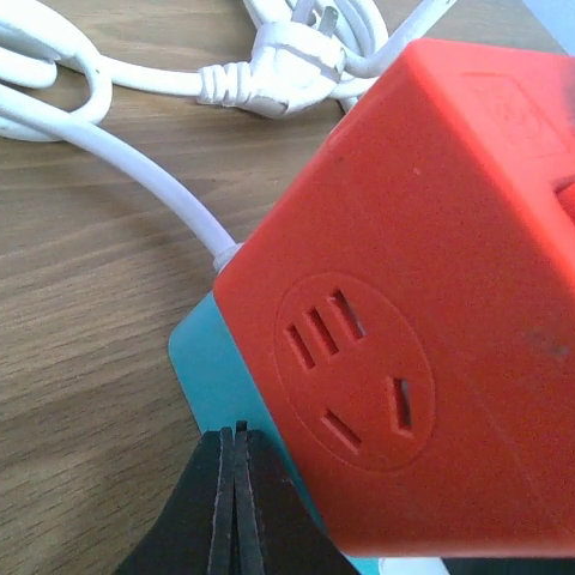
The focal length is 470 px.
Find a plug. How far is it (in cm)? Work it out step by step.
Pixel: (295, 68)
Endpoints: (255, 37), (302, 110)
Span in the image = √((302 − 255)² + (110 − 37)²) = 87 px
Physical span ≈ 3.0 cm
Depth = focal length × physical span ÷ span in the image = 470 × 3.0 ÷ 87 = 16.2 cm
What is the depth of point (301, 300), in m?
0.078
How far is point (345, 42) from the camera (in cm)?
19.7
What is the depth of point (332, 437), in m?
0.078
